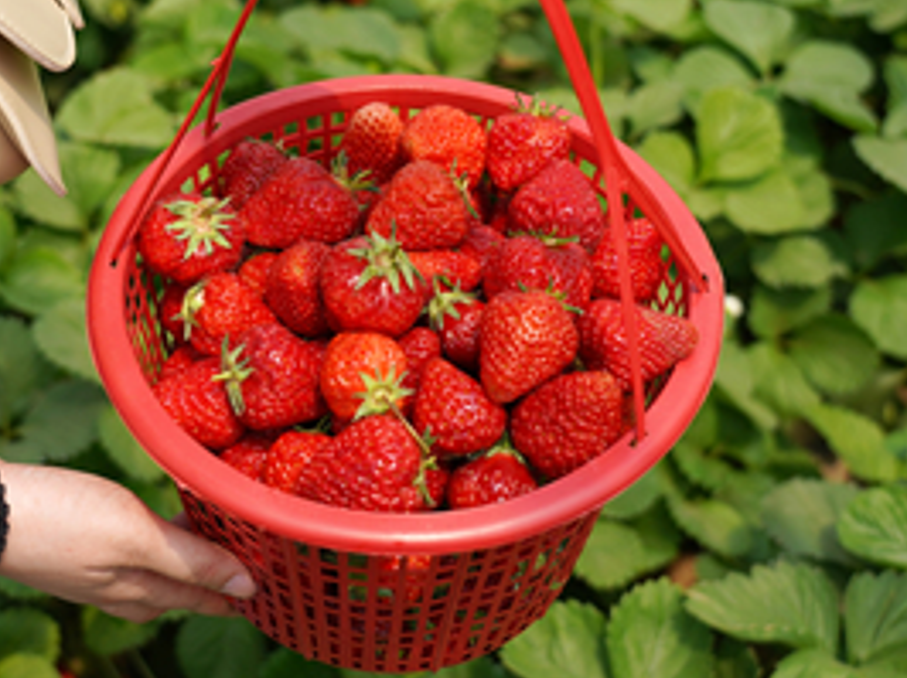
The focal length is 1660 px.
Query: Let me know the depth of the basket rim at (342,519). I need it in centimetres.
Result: 56.4 centimetres.
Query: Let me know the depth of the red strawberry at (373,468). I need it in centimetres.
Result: 60.6 centimetres.
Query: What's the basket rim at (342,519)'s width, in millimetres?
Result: 219 millimetres.
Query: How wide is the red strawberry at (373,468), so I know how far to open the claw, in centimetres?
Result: 3.4 centimetres.
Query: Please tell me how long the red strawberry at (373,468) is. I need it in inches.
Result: 1.9 inches.
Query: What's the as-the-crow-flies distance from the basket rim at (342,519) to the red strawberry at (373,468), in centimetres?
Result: 4.5 centimetres.
